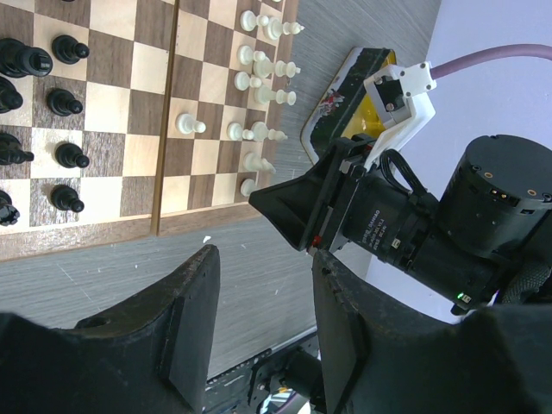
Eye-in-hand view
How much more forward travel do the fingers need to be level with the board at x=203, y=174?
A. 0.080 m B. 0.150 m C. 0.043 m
B
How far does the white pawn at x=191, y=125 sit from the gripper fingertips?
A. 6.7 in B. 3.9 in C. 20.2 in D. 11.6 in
A
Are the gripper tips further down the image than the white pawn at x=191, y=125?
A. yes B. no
A
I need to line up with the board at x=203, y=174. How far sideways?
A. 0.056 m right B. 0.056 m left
B
